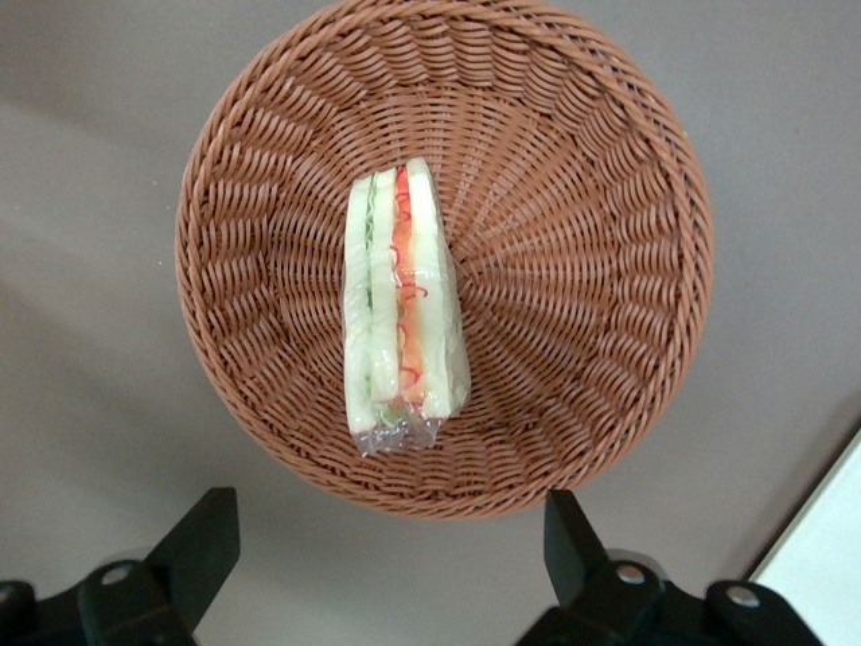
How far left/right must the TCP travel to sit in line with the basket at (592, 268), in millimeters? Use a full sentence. The arm's lateral step to align the jaws with the basket at (592, 268) is 107 mm right.
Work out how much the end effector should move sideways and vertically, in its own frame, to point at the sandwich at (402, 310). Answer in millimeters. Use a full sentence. The sideways and vertical offset from the gripper's axis to the sandwich at (402, 310) is 2 mm left and 47 mm up.
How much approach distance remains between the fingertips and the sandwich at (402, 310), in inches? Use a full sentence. Only counting the approach direction, the sandwich at (402, 310) is forward of the fingertip plane by 3.5 in.
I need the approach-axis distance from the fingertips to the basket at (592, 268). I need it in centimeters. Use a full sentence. Counting only the direction the gripper points, the basket at (592, 268) is ahead of the jaw tips by 15.9 cm.
